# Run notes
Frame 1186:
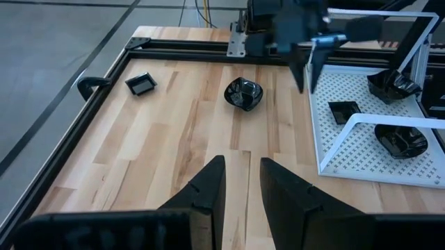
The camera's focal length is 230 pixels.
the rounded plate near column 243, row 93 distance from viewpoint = 515 mm
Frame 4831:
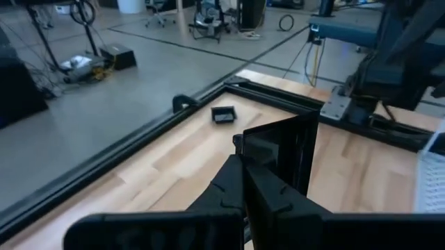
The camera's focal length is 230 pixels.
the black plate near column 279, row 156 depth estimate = 126 mm
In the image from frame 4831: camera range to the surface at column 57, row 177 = 1554 mm
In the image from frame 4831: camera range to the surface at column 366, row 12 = 883 mm
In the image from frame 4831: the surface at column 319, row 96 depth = 648 mm
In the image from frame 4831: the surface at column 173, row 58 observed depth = 3257 mm
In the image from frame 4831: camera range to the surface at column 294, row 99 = 633 mm
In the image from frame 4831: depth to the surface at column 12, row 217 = 347 mm
